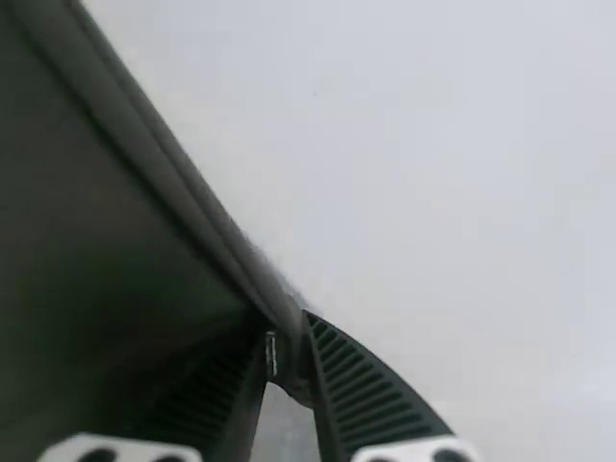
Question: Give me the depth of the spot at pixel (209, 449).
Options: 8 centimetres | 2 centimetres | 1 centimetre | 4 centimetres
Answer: 8 centimetres

